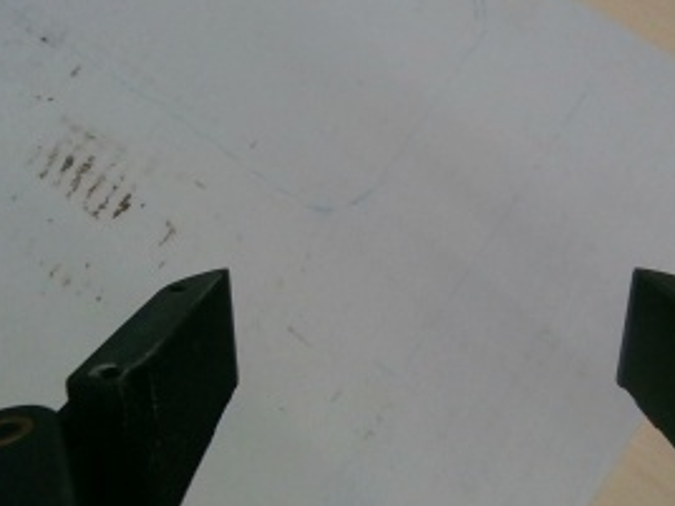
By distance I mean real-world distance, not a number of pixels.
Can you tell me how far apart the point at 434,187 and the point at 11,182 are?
0.255 m

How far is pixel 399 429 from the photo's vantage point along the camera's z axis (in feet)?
0.968

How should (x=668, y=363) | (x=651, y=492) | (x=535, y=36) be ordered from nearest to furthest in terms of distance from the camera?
(x=668, y=363) → (x=651, y=492) → (x=535, y=36)

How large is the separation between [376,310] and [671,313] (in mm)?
227

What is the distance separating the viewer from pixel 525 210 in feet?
1.021

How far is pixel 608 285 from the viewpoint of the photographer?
29.9cm

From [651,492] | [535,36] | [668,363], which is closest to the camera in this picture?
[668,363]

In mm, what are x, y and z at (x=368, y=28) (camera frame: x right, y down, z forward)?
(20, -139, 343)

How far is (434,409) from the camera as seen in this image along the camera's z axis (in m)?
0.295

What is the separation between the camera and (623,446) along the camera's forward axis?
0.282 meters

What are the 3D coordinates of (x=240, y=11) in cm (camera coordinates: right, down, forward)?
(-6.0, -15.2, 35.4)

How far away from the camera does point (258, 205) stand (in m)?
0.327

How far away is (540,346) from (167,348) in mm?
261

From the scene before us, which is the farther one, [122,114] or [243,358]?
[122,114]

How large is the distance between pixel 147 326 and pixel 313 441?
237 mm

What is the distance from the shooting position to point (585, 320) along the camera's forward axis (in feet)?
0.971

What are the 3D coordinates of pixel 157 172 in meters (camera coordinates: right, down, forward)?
(-0.107, -0.048, 0.338)

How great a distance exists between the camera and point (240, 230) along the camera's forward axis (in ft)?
1.068

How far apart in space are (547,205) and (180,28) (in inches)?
9.91

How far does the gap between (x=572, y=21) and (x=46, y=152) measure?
0.333 meters

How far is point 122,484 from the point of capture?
7.1 cm

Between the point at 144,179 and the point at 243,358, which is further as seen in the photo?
the point at 144,179

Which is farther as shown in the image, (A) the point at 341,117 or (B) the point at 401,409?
(A) the point at 341,117
